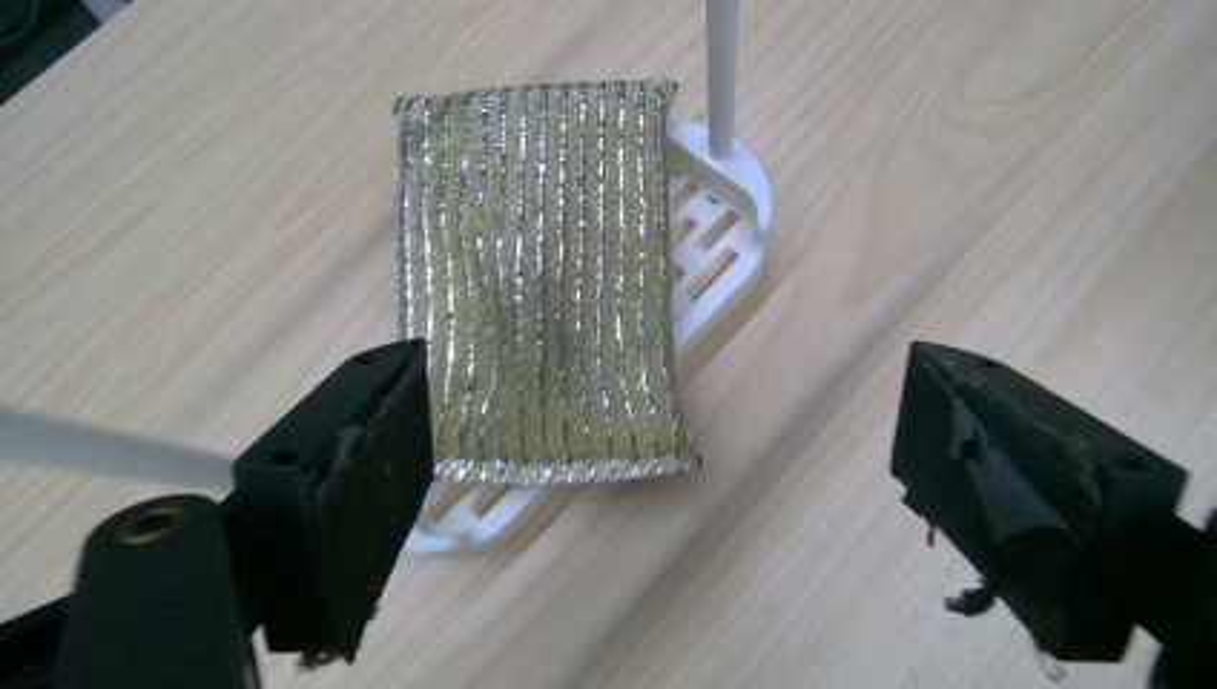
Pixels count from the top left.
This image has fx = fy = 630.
Need to know how long the sponge @ (541, 271) is before moving on. Use cm. No need to be exact. Write numbers in words. Thirteen centimetres
Would the sponge @ (541, 271) go between two walls 6.8 centimetres apart? No
Give me the range from the camera to the sponge @ (541, 271). Use cm. No need to be exact. Write numbers in words. Nineteen centimetres
